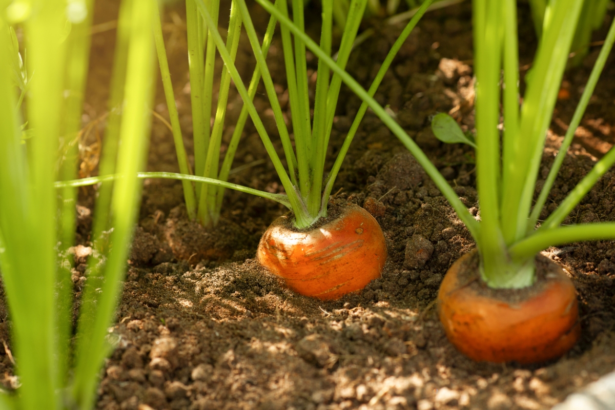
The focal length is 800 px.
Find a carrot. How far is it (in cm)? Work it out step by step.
Position in the image: (507, 316)
Opposite edges: (439, 305), (579, 326)
Size in the image = √((579 - 439)² + (326 - 305)²) = 142 px
Actual size ≈ 4.1 cm
Distance from the camera = focal length · actual size / size in the image = 800 · 4.1 / 142 = 23.1 cm
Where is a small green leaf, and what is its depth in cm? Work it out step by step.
Position in the image: (449, 130)
Opposite edges: (432, 119), (474, 147)
Size in the image = √((474 - 432)² + (147 - 119)²) = 50 px
Actual size ≈ 1.8 cm
Distance from the camera = focal length · actual size / size in the image = 800 · 1.8 / 50 = 28.8 cm
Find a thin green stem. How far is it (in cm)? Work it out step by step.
Position in the image: (181, 178)
Opposite edges: (58, 181), (286, 196)
Size in the image = √((286 - 58)² + (196 - 181)²) = 228 px
Actual size ≈ 7.5 cm
Distance from the camera = focal length · actual size / size in the image = 800 · 7.5 / 228 = 26.3 cm
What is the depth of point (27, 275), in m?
0.199
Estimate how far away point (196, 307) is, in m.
0.272
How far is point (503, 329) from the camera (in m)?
0.227
